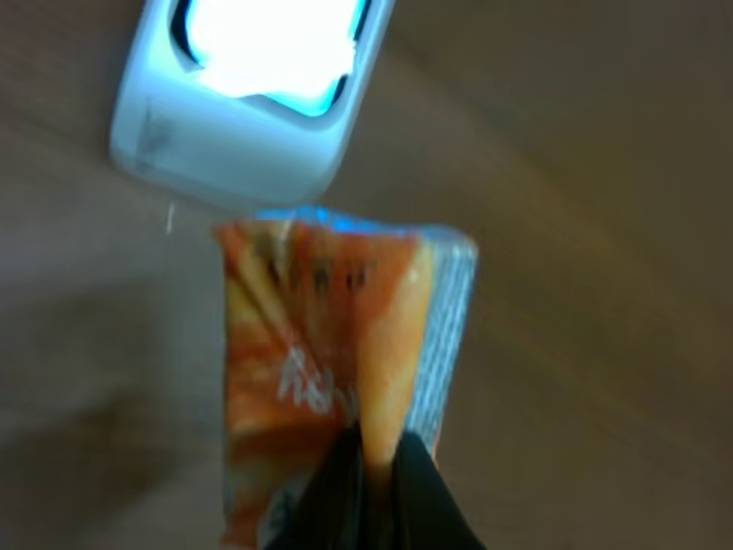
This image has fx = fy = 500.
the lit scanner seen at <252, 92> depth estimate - 0.19 meters
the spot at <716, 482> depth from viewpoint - 0.44 meters
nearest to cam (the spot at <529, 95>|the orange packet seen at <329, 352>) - the orange packet seen at <329, 352>
